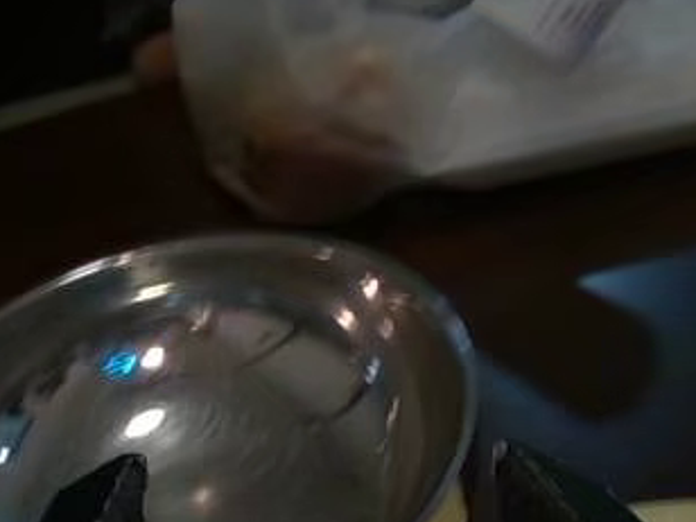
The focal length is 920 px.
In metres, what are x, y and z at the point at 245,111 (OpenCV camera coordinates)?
(-0.048, -0.068, 0.432)

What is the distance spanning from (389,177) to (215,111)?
0.093 meters

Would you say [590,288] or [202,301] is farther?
[590,288]

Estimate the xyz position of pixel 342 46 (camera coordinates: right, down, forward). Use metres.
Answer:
(-0.003, -0.093, 0.419)

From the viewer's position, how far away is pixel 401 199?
0.456 meters

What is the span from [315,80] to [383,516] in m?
0.231

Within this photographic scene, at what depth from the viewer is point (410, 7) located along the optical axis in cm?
48.3

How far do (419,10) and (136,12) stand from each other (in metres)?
0.389

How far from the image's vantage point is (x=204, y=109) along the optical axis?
1.513 feet

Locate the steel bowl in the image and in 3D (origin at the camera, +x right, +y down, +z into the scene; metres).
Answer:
[175,437], at (-0.051, 0.052, 0.266)

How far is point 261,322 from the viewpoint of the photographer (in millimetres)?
295

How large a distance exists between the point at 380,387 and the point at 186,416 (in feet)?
0.192

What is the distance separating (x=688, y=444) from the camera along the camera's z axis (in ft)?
0.999

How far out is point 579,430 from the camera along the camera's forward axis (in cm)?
31.5

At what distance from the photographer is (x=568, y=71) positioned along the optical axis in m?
0.420

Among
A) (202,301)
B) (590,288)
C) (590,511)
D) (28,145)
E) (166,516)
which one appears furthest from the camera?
(28,145)

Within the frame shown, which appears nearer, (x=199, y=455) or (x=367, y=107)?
(x=199, y=455)

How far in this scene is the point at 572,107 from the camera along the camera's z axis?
1.391 feet
